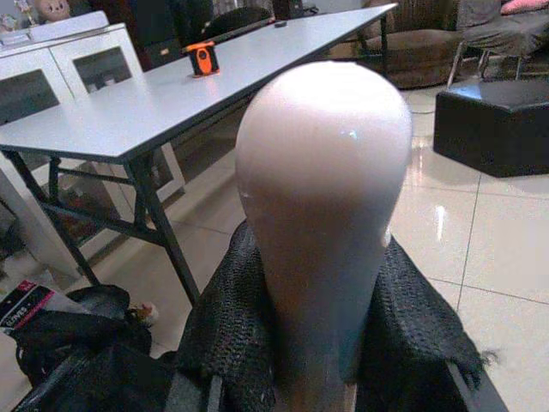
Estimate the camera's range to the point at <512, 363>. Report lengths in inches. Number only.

29.9

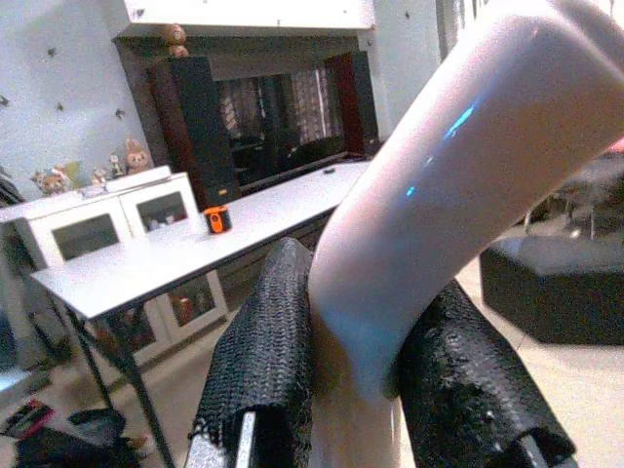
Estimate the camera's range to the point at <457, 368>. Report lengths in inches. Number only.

2.2

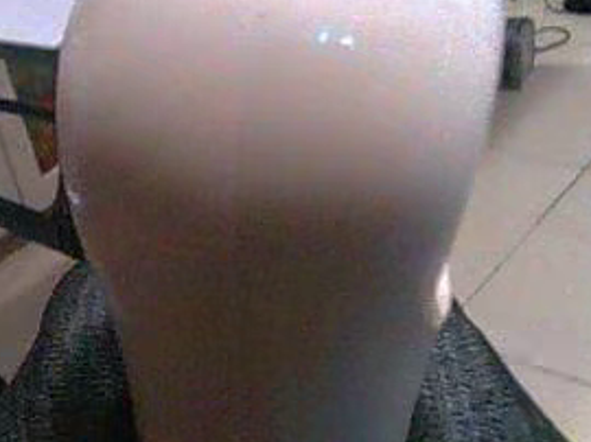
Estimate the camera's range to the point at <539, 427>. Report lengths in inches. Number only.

2.6

